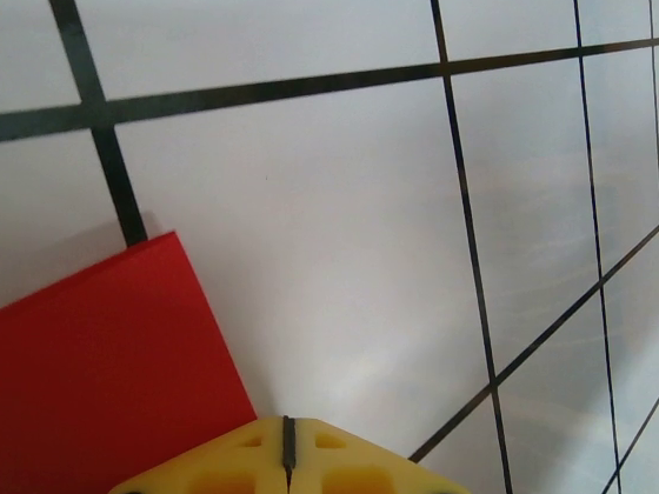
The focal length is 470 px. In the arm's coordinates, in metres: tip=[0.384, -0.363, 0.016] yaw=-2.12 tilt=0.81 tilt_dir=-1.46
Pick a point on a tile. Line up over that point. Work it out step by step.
Tile: at (168, 39)
Spot straight below the gripper: (274, 434)
Gap right in the picture ≈ -0.025 m
Gap up in the picture ≈ 0.075 m
Picture right, in the arm's axes = (cos(yaw), sin(yaw)) = (cos(-2.12), sin(-2.12)) = (-0.522, -0.853)
Picture up, in the arm's axes = (-sin(yaw), cos(yaw)) = (0.853, -0.522)
Move = gap right × picture right + gap up × picture up = -0.025 × (-0.522, -0.853) + 0.075 × (0.853, -0.522) = (0.077, -0.018) m
Goal = tip + move = (0.384, -0.363) + (0.077, -0.018) = (0.461, -0.381) m
Distance to move = √(0.077² + (-0.018)²) = 0.079 m
Lined up before the move (within 0.02 m)? 0.079 ≥ 0.02, so no
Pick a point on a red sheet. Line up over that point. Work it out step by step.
Red sheet: at (90, 381)
Spot straight below the gripper: (274, 434)
Gap right in the picture ≈ -0.039 m
Gap up in the picture ≈ 0.017 m
Picture right, in the arm's axes = (cos(yaw), sin(yaw)) = (cos(-2.12), sin(-2.12)) = (-0.522, -0.853)
Picture up, in the arm's axes = (-sin(yaw), cos(yaw)) = (0.853, -0.522)
Move = gap right × picture right + gap up × picture up = -0.039 × (-0.522, -0.853) + 0.017 × (0.853, -0.522) = (0.035, 0.024) m
Goal = tip + move = (0.384, -0.363) + (0.035, 0.024) = (0.419, -0.339) m
Distance to move = √(0.035² + 0.024²) = 0.042 m
Lined up before the move (within 0.02 m)? 0.042 ≥ 0.02, so no
